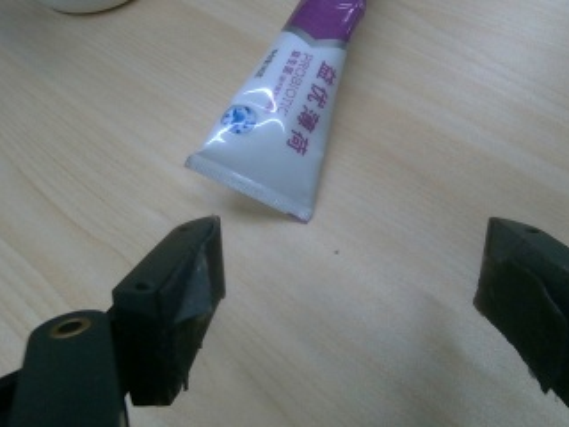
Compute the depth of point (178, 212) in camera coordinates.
15.1 cm

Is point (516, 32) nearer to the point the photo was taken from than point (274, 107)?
no

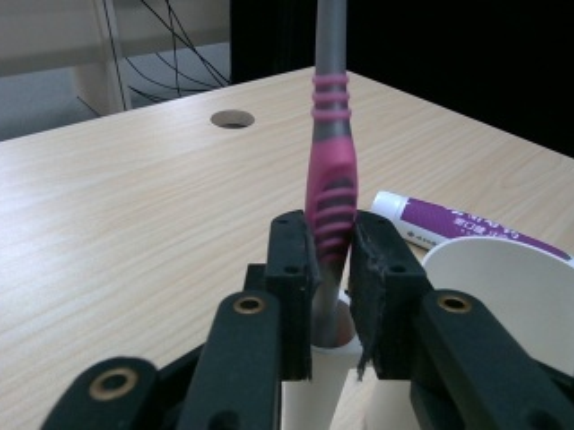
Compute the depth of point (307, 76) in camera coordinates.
58.3 cm

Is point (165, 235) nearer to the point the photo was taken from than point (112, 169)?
yes

